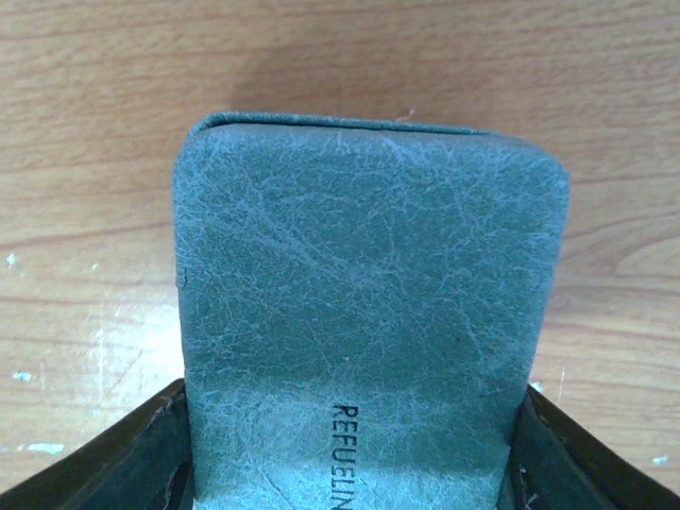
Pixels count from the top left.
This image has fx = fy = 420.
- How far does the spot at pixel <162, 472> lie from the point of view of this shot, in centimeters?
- Approx. 7.3 cm
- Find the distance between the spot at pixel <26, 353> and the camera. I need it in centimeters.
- Approx. 11.8 cm
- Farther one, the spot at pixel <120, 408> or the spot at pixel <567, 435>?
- The spot at pixel <120, 408>
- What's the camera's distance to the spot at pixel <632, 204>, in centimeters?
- Approx. 9.8 cm
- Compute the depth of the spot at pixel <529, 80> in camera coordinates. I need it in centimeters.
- Approx. 8.9 cm
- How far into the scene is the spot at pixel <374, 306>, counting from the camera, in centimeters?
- Approx. 7.2 cm
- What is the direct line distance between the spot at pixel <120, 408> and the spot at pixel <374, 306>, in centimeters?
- Approx. 9.6 cm
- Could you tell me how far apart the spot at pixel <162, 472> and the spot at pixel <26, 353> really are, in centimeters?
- Approx. 7.4 cm
